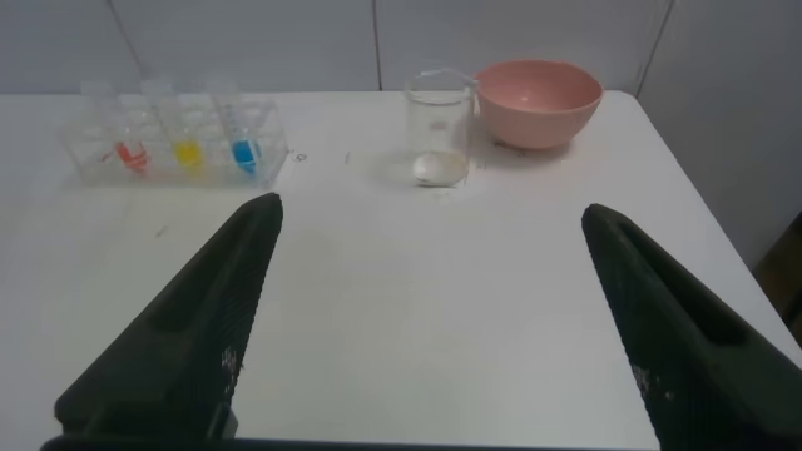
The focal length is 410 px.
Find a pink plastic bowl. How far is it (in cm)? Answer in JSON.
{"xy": [539, 94], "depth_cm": 54.9}
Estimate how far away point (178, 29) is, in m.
0.621
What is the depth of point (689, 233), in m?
0.397
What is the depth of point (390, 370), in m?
0.315
